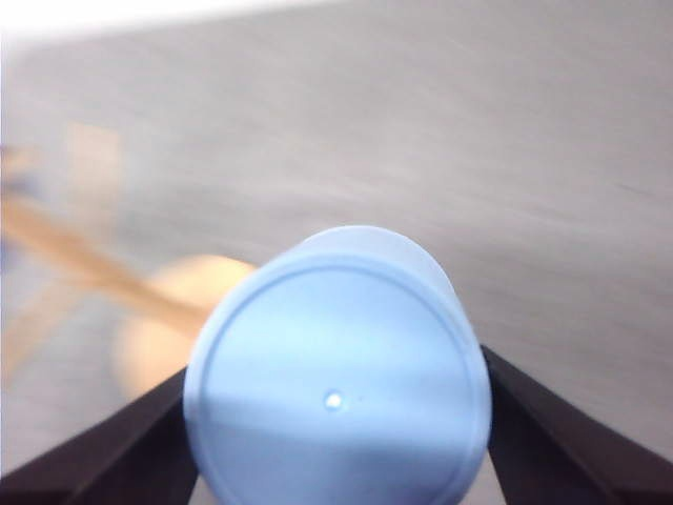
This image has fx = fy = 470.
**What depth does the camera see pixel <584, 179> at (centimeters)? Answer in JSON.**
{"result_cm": 38.0}

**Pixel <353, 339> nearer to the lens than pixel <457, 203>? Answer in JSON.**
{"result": true}

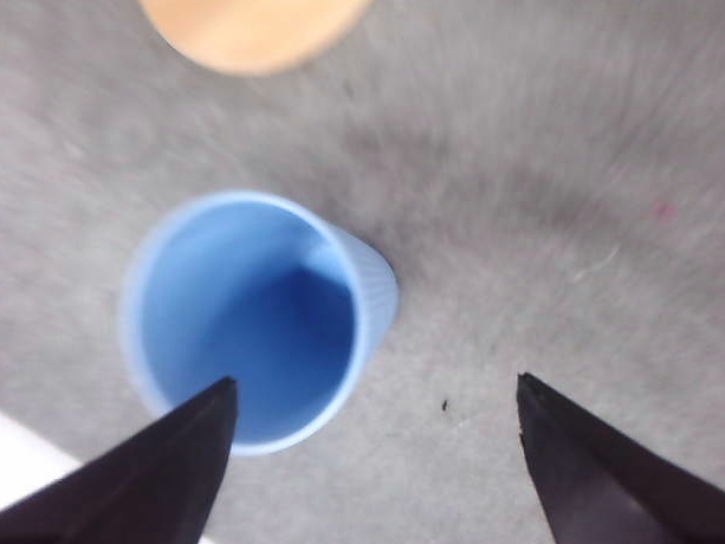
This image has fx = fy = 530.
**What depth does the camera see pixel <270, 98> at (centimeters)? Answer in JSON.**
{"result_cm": 28.2}

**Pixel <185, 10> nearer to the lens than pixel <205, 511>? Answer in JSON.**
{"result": false}

